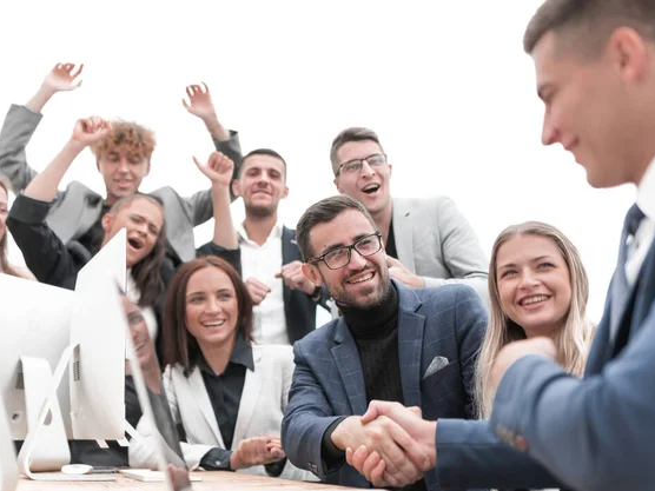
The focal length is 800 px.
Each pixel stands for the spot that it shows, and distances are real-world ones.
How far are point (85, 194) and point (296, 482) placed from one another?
1.74 m

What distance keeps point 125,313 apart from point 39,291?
1.78 feet

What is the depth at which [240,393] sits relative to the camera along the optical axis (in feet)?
8.58

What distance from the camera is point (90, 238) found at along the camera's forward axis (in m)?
3.06

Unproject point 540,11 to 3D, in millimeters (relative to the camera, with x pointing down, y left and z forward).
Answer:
(-238, -216, 816)

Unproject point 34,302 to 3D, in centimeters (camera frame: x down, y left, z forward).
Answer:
(11, 56, 153)

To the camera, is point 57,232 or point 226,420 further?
point 57,232

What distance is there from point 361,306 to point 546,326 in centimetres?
46

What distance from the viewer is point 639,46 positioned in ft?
2.33

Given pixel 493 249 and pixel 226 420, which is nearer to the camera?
pixel 493 249

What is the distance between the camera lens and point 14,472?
3.87 ft

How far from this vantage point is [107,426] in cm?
156

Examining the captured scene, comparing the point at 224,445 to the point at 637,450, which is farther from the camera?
the point at 224,445

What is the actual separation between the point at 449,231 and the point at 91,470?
60.3 inches

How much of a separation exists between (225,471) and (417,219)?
3.77 ft

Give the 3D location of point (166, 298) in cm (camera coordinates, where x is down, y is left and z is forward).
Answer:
(18, 54, 272)

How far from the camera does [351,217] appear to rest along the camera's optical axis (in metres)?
2.12

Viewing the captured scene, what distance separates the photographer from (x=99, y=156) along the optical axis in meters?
3.15

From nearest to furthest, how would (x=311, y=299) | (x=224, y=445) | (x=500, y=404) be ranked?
(x=500, y=404)
(x=224, y=445)
(x=311, y=299)

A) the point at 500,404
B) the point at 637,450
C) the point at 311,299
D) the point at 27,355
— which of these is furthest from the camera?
the point at 311,299

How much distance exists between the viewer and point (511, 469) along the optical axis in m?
0.95

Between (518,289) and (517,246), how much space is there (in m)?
0.12

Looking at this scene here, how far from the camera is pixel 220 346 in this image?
2694 millimetres
